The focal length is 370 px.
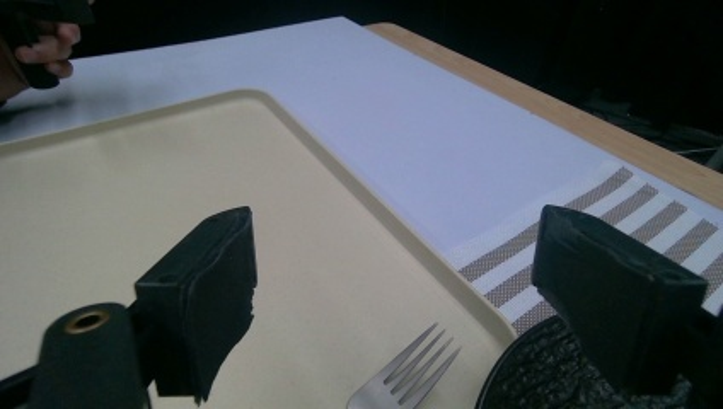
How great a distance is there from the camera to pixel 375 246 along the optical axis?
0.257 meters

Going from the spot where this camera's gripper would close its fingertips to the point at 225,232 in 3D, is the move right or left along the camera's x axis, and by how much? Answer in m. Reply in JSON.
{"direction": "left", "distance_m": 0.038}

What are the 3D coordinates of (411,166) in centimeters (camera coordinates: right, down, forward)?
(4.6, -3.4, 33.3)

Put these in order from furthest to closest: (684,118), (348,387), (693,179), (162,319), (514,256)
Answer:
(684,118) > (693,179) > (514,256) > (348,387) > (162,319)

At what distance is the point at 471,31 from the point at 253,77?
4.415 feet

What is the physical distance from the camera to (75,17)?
0.287 m

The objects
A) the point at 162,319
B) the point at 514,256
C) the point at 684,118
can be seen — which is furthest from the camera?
the point at 684,118

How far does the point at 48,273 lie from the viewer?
0.765 ft

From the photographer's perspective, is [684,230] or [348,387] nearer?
[348,387]

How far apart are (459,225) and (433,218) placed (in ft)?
0.064

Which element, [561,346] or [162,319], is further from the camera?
[561,346]

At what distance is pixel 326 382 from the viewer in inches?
7.39

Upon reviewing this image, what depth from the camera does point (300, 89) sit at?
443 mm

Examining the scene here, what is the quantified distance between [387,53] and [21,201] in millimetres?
448

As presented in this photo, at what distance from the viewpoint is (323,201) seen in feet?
0.949

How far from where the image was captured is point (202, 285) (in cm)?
6.7

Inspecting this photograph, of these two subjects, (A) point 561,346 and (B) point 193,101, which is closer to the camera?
(A) point 561,346

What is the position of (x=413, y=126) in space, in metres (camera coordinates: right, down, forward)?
(0.054, -0.080, 0.383)

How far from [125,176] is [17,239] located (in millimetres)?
82

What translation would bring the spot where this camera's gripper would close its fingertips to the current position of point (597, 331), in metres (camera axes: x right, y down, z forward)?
(0.040, 0.020, -0.037)

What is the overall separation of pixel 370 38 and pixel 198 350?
594 millimetres

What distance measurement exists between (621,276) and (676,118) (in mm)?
1995

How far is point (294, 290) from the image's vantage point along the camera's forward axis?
229mm

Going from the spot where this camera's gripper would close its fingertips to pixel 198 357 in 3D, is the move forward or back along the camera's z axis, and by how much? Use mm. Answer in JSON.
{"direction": "back", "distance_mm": 46}

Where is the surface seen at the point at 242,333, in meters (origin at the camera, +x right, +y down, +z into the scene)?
(-0.027, 0.030, 0.085)

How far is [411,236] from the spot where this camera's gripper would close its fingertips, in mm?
144

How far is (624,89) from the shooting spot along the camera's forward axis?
1587 millimetres
